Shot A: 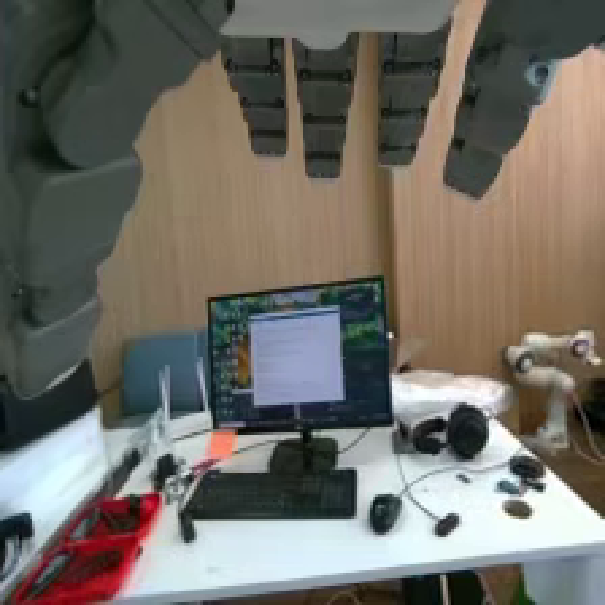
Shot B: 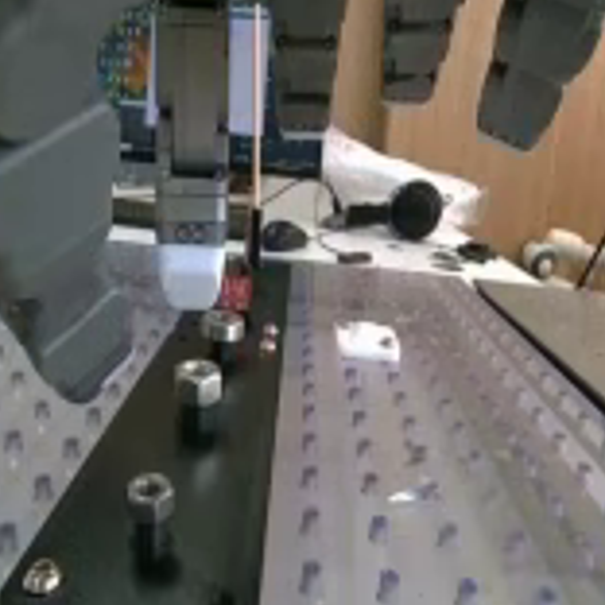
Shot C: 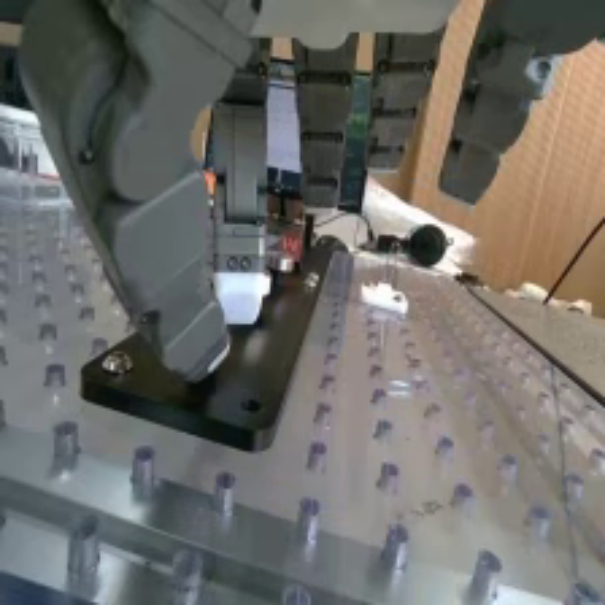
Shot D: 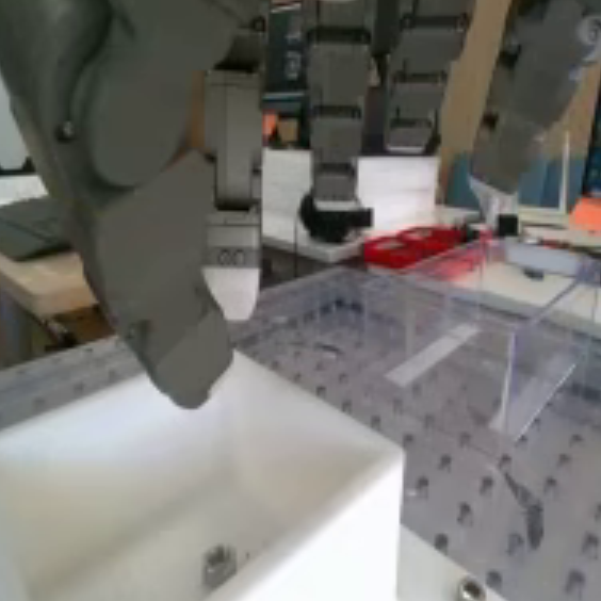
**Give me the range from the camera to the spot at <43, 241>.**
about 98 centimetres

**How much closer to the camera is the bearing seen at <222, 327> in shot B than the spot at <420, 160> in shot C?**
225 centimetres

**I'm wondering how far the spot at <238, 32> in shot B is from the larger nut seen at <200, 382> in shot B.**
about 105 centimetres

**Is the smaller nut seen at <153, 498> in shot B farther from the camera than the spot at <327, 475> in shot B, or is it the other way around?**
the spot at <327, 475> in shot B

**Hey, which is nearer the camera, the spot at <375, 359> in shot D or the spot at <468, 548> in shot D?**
the spot at <468, 548> in shot D

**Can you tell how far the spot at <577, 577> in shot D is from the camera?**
about 20 centimetres

